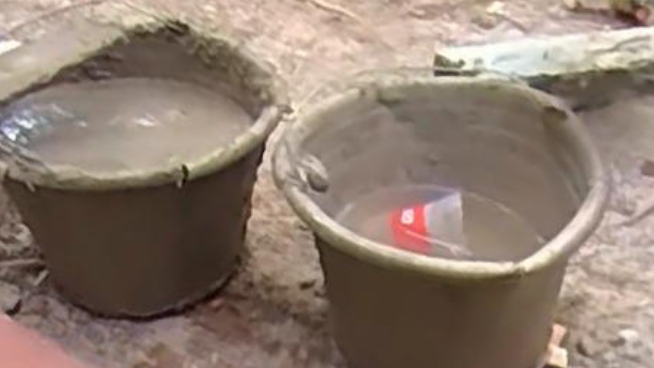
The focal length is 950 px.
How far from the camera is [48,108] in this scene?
1008mm

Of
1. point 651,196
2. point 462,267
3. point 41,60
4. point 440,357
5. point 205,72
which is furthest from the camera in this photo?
point 651,196

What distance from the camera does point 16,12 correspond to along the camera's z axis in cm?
159.0

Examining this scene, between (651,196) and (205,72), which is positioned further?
(651,196)

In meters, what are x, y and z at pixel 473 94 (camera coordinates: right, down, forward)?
(0.146, -0.089, 0.951)

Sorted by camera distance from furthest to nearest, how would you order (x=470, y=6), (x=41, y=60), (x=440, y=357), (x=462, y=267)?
1. (x=470, y=6)
2. (x=41, y=60)
3. (x=440, y=357)
4. (x=462, y=267)

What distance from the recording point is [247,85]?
37.83 inches

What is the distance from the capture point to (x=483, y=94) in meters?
0.944

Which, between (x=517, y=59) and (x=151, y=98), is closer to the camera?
(x=151, y=98)

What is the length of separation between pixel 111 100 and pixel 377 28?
0.602 m

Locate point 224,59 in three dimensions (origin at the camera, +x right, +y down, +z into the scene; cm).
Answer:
(-10.9, -13.2, 100.7)

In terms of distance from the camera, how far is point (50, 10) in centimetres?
158.7

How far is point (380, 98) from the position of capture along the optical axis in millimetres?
968

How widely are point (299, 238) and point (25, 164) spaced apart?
14.01 inches

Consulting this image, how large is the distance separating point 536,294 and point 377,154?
0.283 meters

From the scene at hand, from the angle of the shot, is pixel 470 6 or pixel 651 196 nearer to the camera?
pixel 651 196

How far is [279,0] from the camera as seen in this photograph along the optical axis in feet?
5.358

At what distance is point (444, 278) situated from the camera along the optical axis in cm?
73.2

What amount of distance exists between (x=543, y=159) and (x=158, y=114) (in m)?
0.401

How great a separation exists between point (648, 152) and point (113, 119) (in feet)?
2.144

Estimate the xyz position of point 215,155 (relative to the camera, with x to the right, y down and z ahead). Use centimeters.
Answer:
(-9.9, -2.5, 84.2)

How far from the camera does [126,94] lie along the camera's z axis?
1031 millimetres

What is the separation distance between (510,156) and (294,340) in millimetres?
282
